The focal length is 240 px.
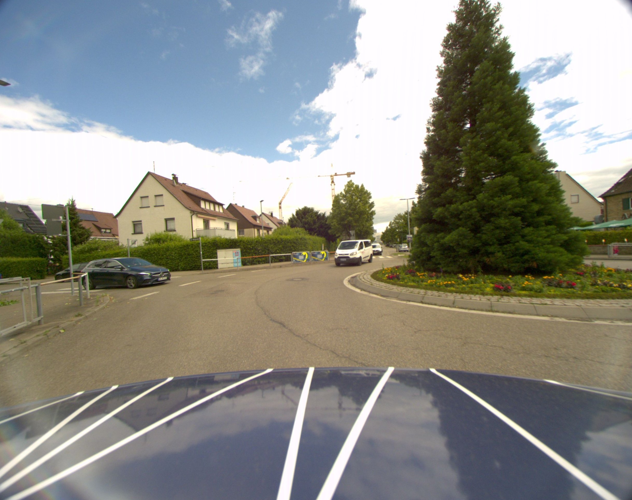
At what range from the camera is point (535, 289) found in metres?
6.84

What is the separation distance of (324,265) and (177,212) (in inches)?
717

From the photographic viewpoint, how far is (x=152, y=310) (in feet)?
22.8

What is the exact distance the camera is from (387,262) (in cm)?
2048

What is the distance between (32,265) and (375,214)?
4078 cm

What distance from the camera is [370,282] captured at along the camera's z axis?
9.73 m

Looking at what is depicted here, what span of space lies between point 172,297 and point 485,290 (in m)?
10.7

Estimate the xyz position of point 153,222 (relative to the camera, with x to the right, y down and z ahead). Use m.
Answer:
(-18.54, -3.16, 26.48)

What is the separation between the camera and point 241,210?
43.7 metres

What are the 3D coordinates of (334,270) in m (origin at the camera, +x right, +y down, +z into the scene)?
(1.22, 1.40, 16.18)

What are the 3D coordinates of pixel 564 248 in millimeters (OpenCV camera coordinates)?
(8978, -53, 8679)

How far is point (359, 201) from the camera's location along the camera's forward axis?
3343 cm

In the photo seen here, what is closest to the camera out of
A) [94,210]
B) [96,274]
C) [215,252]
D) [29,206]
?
[96,274]

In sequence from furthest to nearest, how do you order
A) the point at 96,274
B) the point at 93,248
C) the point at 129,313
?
1. the point at 93,248
2. the point at 96,274
3. the point at 129,313

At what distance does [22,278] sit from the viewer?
75.2ft

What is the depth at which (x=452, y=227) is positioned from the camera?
9.10 metres

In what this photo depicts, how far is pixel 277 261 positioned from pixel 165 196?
1600cm

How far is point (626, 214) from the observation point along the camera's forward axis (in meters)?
28.6

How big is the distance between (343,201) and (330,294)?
29.4m

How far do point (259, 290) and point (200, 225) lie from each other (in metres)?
21.3

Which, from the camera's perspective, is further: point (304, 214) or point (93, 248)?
point (304, 214)

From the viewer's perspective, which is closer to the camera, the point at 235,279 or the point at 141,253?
the point at 235,279

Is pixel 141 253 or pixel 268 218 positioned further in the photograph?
pixel 268 218
